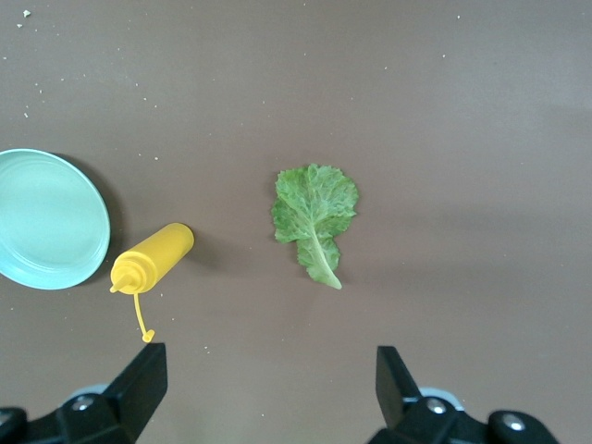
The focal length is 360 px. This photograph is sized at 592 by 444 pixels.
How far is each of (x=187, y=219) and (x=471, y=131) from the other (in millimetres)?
403

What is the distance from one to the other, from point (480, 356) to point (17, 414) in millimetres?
595

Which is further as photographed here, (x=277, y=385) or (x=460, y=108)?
(x=277, y=385)

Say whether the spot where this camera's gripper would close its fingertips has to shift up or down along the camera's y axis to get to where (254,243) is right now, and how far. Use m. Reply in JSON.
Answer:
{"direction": "up", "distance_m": 0.031}

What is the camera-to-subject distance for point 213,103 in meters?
0.465

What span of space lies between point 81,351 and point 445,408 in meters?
0.623

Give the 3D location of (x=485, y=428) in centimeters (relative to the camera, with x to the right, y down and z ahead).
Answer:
(5.3, 5.8, 10.0)

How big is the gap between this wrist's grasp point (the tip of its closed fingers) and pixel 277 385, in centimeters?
45.7

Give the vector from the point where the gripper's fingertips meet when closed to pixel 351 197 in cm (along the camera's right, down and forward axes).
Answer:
(8.2, -9.5, 31.4)

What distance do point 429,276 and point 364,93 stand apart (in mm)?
271

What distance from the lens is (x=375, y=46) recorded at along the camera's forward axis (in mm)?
444

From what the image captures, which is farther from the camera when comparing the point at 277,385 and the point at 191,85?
the point at 277,385

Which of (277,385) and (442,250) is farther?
(277,385)

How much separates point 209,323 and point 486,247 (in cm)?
42.2

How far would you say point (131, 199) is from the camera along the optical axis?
50.1cm

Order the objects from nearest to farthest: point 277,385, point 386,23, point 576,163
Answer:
point 386,23 → point 576,163 → point 277,385

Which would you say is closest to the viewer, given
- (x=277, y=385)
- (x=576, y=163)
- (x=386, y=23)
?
(x=386, y=23)

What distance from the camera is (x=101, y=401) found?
0.358ft

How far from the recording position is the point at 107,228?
19.16 inches

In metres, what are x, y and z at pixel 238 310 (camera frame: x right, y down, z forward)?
(-0.091, 0.131, 0.540)

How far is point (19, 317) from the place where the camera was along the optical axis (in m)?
0.554

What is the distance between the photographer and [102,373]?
22.66 inches

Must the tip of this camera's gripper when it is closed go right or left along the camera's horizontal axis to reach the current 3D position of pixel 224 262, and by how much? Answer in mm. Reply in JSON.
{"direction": "left", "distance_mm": 97}

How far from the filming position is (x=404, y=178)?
484 mm

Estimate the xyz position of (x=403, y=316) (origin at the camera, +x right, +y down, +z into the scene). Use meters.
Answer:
(0.158, 0.140, 0.536)

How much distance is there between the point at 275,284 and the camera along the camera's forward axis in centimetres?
52.8

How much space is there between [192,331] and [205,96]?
0.346 metres
